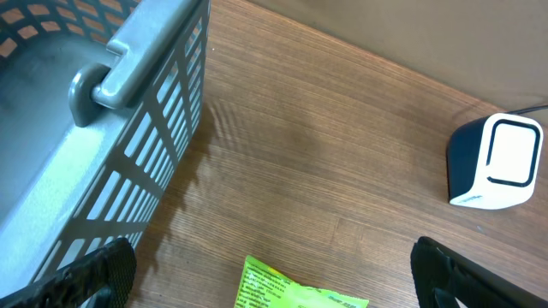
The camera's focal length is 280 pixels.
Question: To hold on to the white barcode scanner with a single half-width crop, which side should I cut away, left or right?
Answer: Left

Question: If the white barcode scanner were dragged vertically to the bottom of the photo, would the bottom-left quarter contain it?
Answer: No

